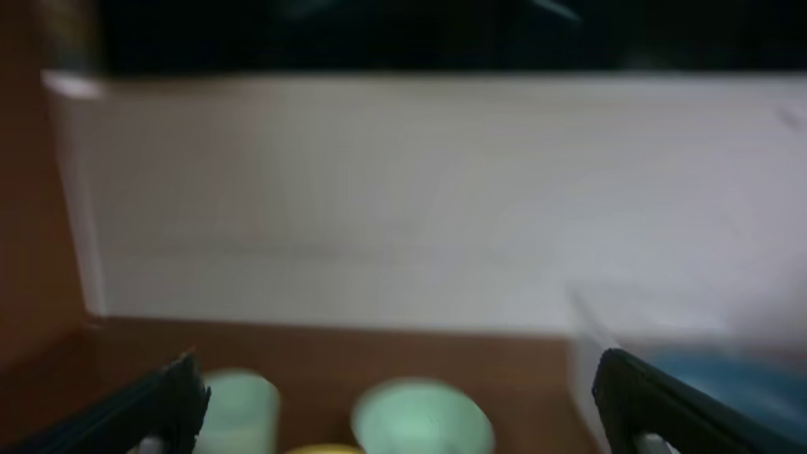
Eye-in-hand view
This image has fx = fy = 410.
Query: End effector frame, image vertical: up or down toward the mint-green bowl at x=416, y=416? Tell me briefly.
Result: Down, in its own frame.
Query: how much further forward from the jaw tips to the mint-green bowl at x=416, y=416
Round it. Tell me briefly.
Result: 22cm more.
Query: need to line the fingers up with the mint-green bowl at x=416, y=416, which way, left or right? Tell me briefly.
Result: Right, as far as I can tell.
